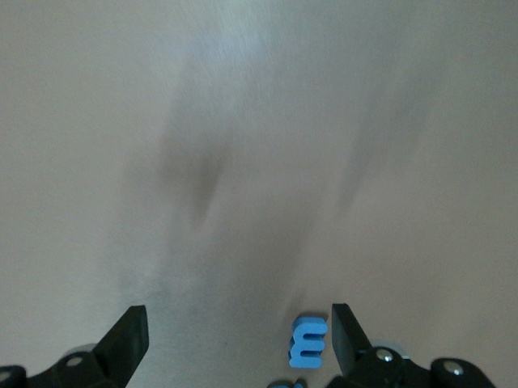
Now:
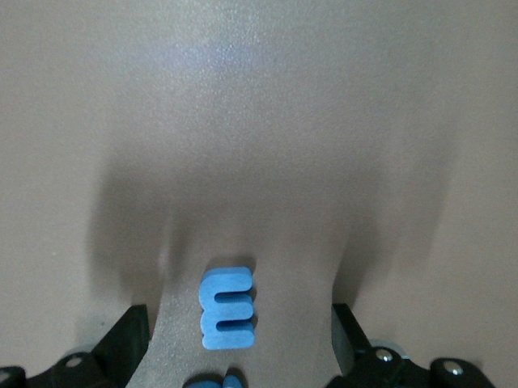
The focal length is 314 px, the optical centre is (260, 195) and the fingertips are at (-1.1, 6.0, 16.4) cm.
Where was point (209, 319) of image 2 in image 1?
[296, 348]
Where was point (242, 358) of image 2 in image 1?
[311, 374]
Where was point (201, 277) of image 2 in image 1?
[293, 321]
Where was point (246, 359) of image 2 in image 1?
[313, 375]
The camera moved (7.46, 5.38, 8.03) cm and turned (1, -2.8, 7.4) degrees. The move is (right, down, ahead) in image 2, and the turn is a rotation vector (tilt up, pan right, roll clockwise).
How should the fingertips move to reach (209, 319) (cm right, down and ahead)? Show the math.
In image 1: (296, 348)
Lens distortion: small
With the camera's turn undone = (296, 348) rotated by (-1, 2.8, -7.4) degrees = (332, 349)
Shift in x = 332 - 209 = 123 px
Pixels from centre = 332 - 260 = 72 px
Depth = (focal length × move right - pixels from centre × move ahead) / shift = (314 × 7.46 - 72 × 8.03) / 123 = (2342.44 - 578.16) / 123 = 1764.28 / 123 = 14.3 cm
Right of the camera = (x - centre x) × depth / focal length = (209 - 260) × 14.3 / 314 = -2.3 cm
Down from the camera = (y - centre y) × depth / focal length = (319 - 195) × 14.3 / 314 = 5.6 cm
From the fingertips = (right, down, depth) - fingertips = (-2.3, 5.6, 14.3) - (-1.1, 6.0, 16.4) = (-1.2, -0.4, -2.1) cm
Between the fingers? yes
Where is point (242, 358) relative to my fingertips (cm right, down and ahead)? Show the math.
In image 1: (311, 374)
Lens distortion: small
With the camera's turn undone = (311, 374) rotated by (-1, 2.8, -7.4) degrees = (351, 374)
Shift in x = 351 - 242 = 109 px
Pixels from centre = 351 - 260 = 91 px
Depth = (focal length × move right - pixels from centre × move ahead) / shift = (314 × 7.46 - 91 × 8.03) / 109 = (2342.44 - 730.73) / 109 = 1611.71 / 109 = 14.8 cm
Right of the camera = (x - centre x) × depth / focal length = (242 - 260) × 14.8 / 314 = -0.8 cm
Down from the camera = (y - centre y) × depth / focal length = (358 - 195) × 14.8 / 314 = 7.7 cm
From the fingertips = (right, down, depth) - fingertips = (-0.8, 7.7, 14.8) - (-1.1, 6.0, 16.4) = (0.3, 1.7, -1.6) cm
Between the fingers? maybe
